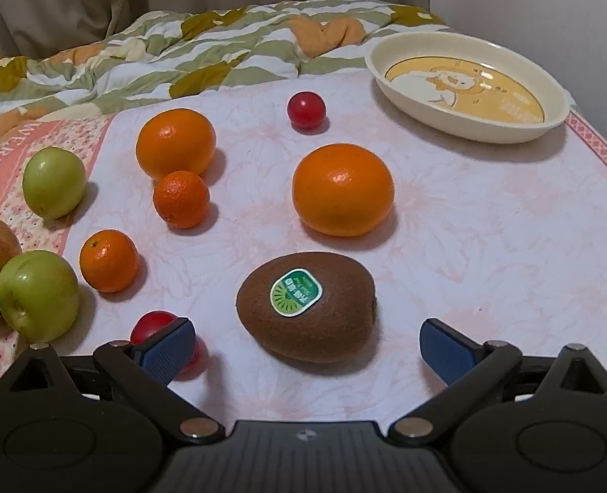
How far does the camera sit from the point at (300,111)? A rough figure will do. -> roughly 27 cm
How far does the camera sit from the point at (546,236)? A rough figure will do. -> roughly 20 cm
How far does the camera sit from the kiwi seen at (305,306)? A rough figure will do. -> roughly 15 cm
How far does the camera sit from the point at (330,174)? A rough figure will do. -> roughly 19 cm
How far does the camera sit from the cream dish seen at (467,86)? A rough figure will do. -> roughly 32 cm
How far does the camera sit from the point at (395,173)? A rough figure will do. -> roughly 25 cm
